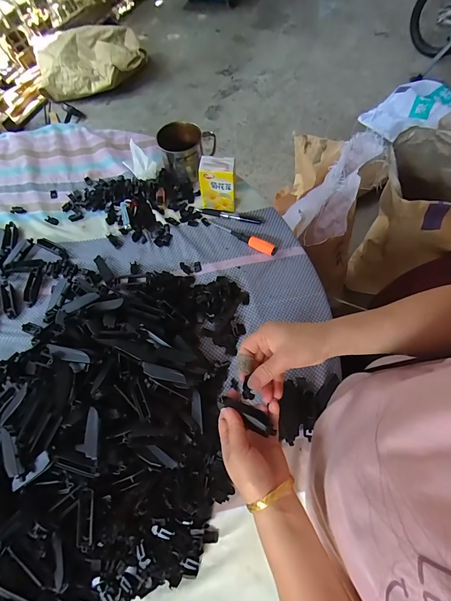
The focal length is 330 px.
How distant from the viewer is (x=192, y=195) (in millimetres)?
708

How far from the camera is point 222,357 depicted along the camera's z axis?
0.556m

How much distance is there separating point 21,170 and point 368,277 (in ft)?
4.309

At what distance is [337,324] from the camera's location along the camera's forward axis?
378 millimetres

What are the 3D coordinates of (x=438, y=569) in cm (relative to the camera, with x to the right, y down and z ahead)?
(11.7, 14.7, 17.8)

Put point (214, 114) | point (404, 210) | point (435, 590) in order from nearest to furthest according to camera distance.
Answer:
point (435, 590), point (404, 210), point (214, 114)

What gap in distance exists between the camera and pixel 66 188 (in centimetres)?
73.7

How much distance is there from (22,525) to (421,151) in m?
1.378

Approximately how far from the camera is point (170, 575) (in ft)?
1.409

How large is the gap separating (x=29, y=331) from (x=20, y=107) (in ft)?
7.803

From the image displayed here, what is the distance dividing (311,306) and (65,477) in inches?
18.16

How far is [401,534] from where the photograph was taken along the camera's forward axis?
203 mm

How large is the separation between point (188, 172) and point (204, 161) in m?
0.146

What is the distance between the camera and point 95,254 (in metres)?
0.655

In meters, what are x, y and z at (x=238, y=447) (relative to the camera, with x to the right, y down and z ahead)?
(0.014, 0.157, 0.346)

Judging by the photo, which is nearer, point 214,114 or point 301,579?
point 301,579

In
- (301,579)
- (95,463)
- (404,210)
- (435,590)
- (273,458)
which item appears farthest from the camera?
(404,210)

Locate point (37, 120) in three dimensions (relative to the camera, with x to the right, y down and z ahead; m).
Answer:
(-1.324, -1.268, 2.292)

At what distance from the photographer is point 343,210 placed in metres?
1.076

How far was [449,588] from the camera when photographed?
0.558 ft

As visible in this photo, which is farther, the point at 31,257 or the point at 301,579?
the point at 31,257

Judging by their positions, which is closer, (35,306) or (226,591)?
(226,591)

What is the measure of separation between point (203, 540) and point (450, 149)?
4.098ft
